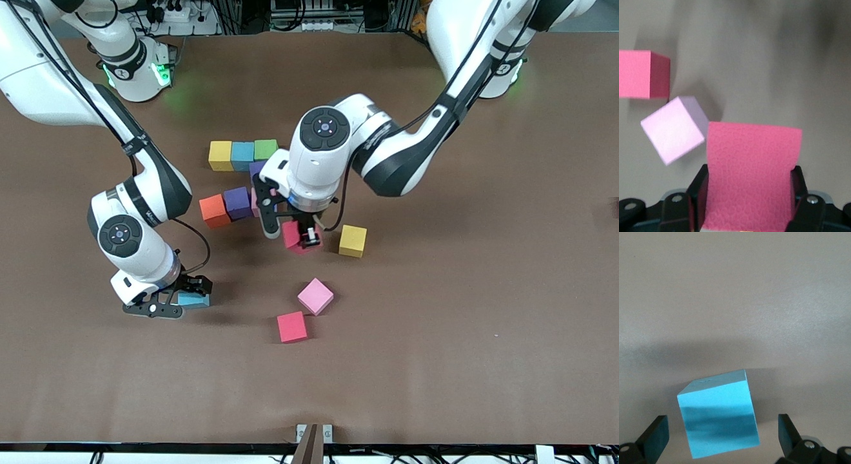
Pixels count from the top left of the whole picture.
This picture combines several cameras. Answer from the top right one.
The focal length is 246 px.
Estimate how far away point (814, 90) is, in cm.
35.7
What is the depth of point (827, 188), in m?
0.357
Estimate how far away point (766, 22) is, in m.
0.359
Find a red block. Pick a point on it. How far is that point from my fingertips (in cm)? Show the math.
Where the fingertips would meet: pixel (750, 185), depth ≈ 16.4 cm
Red block: pixel (751, 179), depth ≈ 14.5 cm
Forward = object depth - fingertip depth = 14.5 - 16.4 = -1.9 cm
Right of the fingertips ≈ 0.2 cm
Down from the fingertips ≈ -1.1 cm
Total distance = √(forward² + right² + down²) = √((-1.9)² + 0.2² + (-1.1)²) = 2.2 cm
